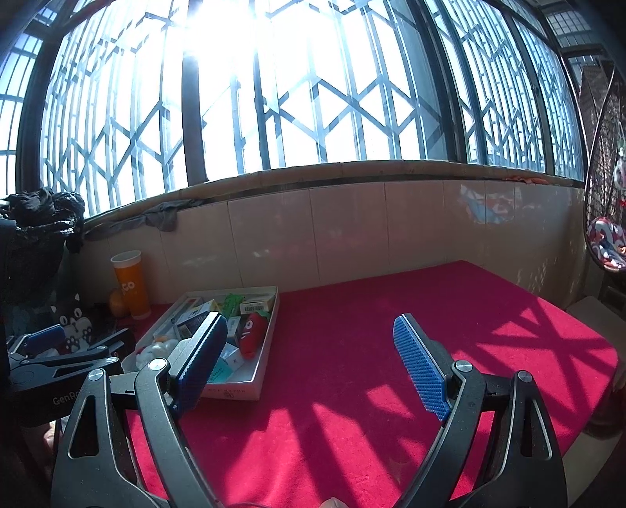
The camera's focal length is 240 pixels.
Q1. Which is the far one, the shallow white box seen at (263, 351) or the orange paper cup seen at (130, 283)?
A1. The orange paper cup.

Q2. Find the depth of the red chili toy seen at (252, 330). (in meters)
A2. Around 0.391 m.

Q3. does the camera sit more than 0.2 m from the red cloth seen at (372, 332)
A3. Yes.

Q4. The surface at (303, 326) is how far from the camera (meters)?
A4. Around 0.458 m.

